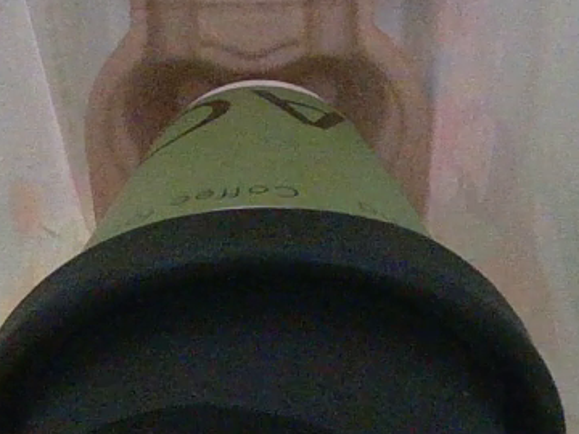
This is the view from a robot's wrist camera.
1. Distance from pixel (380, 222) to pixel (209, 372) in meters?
0.031 m
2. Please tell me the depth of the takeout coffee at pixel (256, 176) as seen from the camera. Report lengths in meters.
0.097 m
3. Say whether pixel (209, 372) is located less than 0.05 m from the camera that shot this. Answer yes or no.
no
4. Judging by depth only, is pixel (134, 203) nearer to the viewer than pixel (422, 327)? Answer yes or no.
no
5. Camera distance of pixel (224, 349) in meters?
0.067 m
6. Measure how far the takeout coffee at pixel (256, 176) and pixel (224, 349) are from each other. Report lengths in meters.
0.037 m
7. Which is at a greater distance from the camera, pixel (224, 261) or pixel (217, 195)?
pixel (217, 195)
